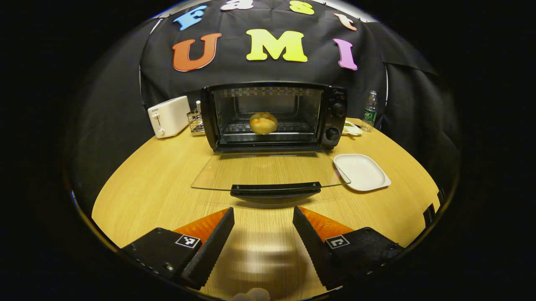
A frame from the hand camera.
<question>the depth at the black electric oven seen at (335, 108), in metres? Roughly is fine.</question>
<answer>Approx. 0.25 metres.</answer>
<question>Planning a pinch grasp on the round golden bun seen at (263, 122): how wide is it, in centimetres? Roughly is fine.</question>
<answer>Approx. 6 centimetres.</answer>
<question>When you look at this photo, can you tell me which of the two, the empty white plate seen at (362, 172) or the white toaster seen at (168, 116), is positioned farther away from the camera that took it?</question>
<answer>The white toaster.</answer>
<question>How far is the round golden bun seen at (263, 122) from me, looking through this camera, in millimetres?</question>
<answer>Approx. 283 millimetres.</answer>
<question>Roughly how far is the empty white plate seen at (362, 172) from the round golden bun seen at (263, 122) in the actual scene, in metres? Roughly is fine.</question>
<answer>Approx. 0.27 metres.</answer>
